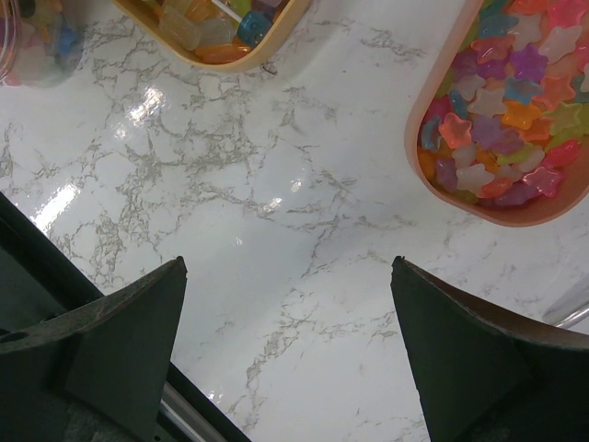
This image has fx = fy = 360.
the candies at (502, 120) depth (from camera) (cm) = 21.4
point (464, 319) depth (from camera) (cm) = 8.8
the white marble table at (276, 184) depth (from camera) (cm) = 26.0
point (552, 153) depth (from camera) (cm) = 20.9
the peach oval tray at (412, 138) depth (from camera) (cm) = 20.0
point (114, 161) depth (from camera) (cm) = 27.0
